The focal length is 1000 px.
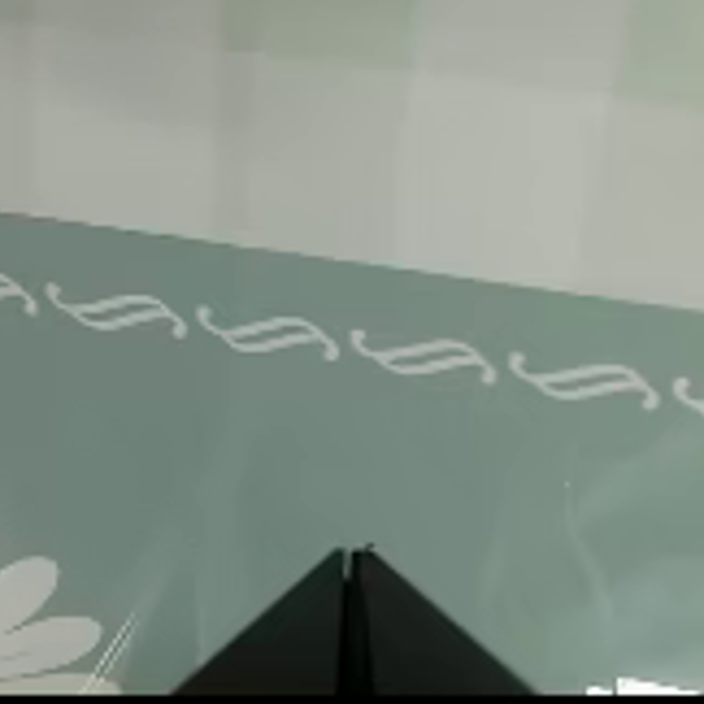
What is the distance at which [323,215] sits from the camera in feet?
0.728

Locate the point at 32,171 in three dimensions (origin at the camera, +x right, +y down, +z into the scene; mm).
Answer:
(-73, -41, 229)

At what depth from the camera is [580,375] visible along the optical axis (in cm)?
22.4

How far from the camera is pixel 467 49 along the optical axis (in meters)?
0.207

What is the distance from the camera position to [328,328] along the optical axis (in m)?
0.230

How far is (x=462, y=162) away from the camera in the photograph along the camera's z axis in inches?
8.43

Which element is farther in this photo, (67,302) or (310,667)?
(67,302)

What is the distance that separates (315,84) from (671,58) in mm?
73

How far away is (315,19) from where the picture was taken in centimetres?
21.0

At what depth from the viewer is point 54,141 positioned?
0.226m

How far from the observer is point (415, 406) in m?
0.232

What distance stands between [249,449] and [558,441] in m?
0.073

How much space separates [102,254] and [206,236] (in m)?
0.026

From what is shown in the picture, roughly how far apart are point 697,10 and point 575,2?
2.3 centimetres

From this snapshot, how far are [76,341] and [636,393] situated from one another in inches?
5.19

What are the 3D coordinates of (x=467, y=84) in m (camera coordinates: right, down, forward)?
(0.024, -0.055, 0.209)

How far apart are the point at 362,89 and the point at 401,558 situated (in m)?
0.111

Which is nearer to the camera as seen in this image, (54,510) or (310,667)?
(310,667)

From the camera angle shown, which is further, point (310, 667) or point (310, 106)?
point (310, 106)

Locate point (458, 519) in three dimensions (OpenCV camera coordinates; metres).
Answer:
(0.026, 0.040, 0.239)

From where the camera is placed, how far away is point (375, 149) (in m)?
0.216
